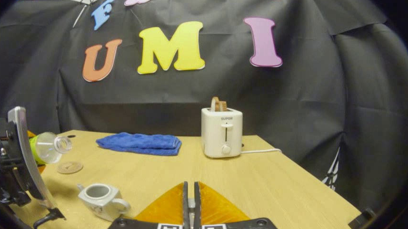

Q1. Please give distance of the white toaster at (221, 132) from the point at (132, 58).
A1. Estimated: 657 mm.

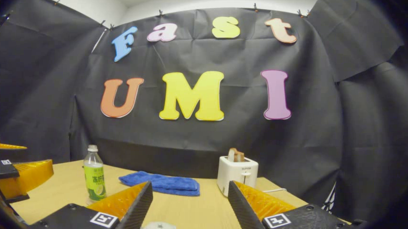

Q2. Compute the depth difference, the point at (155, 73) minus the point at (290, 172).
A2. My estimate is 194 mm.

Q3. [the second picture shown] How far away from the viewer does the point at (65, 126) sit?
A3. Depth: 742 mm.

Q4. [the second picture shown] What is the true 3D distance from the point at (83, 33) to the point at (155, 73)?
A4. roughly 899 mm

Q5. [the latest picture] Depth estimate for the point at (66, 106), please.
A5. Roughly 756 mm from the viewpoint.

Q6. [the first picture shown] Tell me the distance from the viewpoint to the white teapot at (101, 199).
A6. Roughly 148 mm.

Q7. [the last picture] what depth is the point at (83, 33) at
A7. 810 mm or so.

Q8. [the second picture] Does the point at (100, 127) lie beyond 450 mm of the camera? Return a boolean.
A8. true

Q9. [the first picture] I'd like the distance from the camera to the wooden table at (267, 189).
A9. The camera is 275 mm from the wooden table at (267, 189).

